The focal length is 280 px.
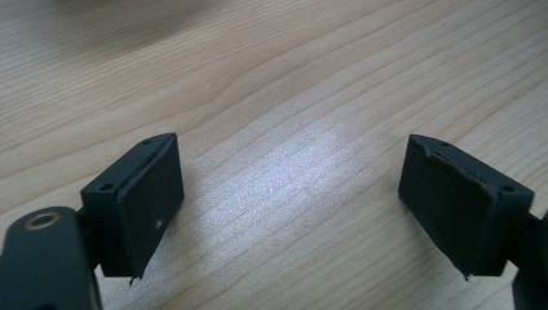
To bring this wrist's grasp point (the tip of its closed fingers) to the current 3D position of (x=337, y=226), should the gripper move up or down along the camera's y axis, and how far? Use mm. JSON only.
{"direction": "down", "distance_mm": 23}

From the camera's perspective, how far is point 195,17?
0.140 meters

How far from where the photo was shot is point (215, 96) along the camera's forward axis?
0.396ft

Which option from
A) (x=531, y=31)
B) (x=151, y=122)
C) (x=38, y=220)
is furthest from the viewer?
(x=531, y=31)

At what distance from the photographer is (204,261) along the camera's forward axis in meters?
0.093

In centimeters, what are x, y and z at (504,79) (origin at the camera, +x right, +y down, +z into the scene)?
(10.6, -3.5, 12.7)

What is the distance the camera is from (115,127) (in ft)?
0.372

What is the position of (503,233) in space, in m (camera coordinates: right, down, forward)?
(0.050, 0.017, 0.061)

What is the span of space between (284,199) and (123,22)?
0.391ft

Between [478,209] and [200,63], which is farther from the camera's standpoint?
[200,63]

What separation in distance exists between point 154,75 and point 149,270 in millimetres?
82

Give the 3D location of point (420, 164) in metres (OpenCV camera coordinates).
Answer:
(0.042, 0.003, 0.081)

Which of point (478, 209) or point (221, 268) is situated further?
point (221, 268)

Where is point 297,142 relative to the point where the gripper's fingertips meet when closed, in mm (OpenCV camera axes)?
(0, -7, 0)

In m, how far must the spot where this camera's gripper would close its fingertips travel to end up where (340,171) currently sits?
0.017

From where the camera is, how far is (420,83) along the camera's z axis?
0.126 metres

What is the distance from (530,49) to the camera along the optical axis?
0.444 ft

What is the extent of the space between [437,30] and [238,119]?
0.364 feet

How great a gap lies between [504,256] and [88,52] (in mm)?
169

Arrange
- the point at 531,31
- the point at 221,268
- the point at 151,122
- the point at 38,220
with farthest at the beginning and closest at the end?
the point at 531,31 > the point at 151,122 > the point at 221,268 > the point at 38,220

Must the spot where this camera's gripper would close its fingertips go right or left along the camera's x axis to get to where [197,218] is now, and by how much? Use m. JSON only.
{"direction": "left", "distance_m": 0.037}

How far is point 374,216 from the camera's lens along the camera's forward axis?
0.329 feet

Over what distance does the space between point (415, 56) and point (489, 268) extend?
0.101m

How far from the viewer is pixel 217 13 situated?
14.2 cm

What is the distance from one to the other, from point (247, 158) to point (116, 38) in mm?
90

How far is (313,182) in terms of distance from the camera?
0.105 metres

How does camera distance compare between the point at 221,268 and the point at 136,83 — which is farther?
the point at 136,83
